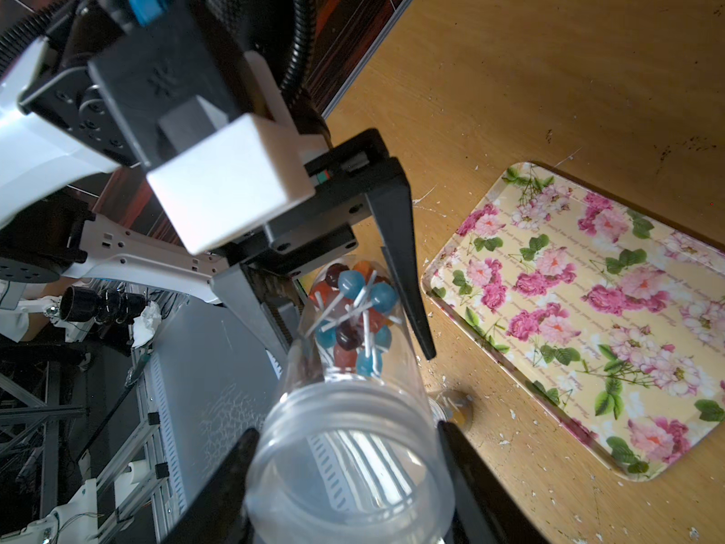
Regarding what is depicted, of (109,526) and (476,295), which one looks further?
(109,526)

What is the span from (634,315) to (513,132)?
0.262 meters

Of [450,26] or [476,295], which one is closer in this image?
[476,295]

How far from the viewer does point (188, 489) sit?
626 millimetres

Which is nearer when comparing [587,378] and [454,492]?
[454,492]

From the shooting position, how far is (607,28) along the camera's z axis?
16.42 inches

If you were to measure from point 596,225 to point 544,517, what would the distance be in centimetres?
30.2

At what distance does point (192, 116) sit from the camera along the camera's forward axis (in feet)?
0.200

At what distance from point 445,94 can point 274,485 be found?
57.8cm

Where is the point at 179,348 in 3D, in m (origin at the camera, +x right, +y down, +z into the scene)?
(-0.478, 0.186, 0.757)

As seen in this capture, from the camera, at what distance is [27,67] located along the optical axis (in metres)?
0.153

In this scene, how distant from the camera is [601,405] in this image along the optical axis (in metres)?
0.333

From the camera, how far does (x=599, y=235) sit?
0.366m

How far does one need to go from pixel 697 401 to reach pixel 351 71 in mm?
768

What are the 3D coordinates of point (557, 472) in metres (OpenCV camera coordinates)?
(0.205, 0.199, 0.340)

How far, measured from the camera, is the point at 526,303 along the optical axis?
1.271 feet

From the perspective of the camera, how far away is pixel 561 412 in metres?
0.343
